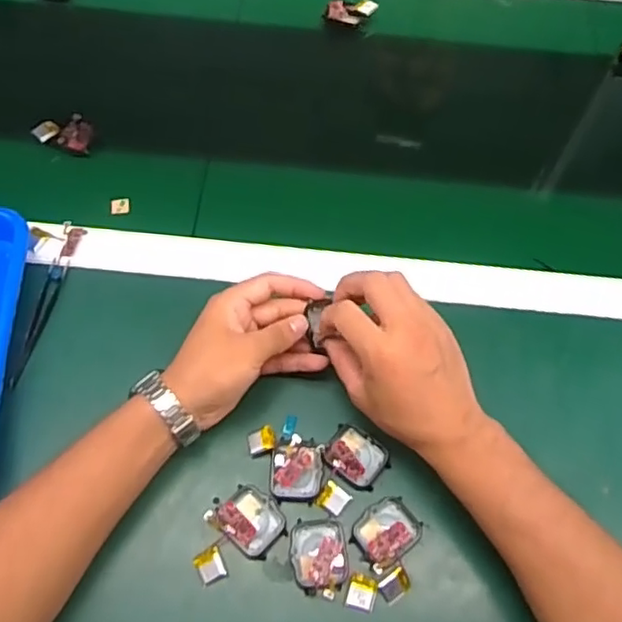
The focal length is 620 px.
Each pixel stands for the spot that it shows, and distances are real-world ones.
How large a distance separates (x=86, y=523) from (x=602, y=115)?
82.4 cm

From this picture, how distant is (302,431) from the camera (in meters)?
0.48

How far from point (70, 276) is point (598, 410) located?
0.45 metres

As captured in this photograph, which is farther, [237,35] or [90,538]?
[237,35]

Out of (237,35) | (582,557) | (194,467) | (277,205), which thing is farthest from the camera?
(237,35)

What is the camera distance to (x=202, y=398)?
43.0cm

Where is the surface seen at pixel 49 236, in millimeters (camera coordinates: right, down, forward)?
(-229, -65, 545)

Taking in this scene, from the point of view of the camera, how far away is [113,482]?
1.357ft

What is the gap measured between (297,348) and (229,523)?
0.14 meters

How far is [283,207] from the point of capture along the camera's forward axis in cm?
65.3

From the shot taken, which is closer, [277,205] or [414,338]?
[414,338]

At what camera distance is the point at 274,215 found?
2.147 feet

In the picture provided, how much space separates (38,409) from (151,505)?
12.8 centimetres

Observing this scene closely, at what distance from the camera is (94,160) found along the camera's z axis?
1.963 ft

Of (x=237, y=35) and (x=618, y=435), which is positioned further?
(x=237, y=35)

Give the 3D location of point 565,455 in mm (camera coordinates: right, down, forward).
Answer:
(193, 110, 471)

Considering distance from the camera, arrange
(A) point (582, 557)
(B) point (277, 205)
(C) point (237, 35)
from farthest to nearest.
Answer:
1. (C) point (237, 35)
2. (B) point (277, 205)
3. (A) point (582, 557)

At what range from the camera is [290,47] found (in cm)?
125.9

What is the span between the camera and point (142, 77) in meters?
1.29

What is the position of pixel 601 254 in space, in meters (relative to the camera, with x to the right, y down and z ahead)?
(0.279, -0.054, 0.598)

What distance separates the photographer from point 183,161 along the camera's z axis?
59.7 centimetres

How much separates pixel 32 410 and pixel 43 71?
99.7 centimetres

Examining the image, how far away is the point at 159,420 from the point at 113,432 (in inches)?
1.21
